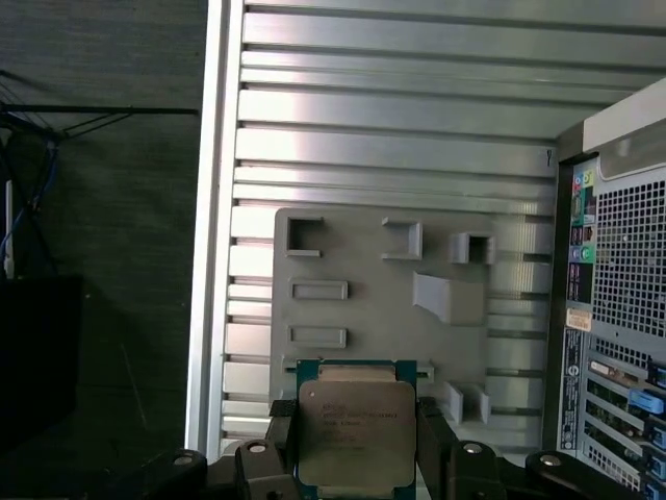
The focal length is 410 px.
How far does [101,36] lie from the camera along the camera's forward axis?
4.237 feet

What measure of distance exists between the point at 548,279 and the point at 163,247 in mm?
1127

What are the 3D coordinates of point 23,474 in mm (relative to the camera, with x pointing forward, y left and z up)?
(1275, 959, -686)

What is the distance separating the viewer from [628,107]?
1.014 ft

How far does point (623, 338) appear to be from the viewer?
1.060ft

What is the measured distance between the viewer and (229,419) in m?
0.424

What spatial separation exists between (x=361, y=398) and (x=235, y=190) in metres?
0.317

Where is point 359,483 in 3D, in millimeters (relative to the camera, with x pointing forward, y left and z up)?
(149, -10, -84)

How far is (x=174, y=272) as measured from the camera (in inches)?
49.94

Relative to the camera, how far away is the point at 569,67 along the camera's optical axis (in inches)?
16.55

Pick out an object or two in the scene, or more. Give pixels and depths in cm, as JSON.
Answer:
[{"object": "grey fixture", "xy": [385, 302], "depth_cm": 41.6}, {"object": "cpu", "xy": [356, 429], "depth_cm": 15.0}, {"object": "slatted tabletop", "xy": [395, 146], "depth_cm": 42.2}]

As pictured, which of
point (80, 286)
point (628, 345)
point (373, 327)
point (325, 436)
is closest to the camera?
point (325, 436)

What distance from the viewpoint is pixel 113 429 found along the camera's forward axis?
1271mm

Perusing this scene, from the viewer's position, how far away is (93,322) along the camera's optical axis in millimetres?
1270

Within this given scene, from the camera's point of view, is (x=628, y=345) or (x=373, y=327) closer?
(x=628, y=345)

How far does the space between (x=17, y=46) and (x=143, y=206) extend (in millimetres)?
651

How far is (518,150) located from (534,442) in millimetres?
301

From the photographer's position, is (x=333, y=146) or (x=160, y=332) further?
(x=160, y=332)
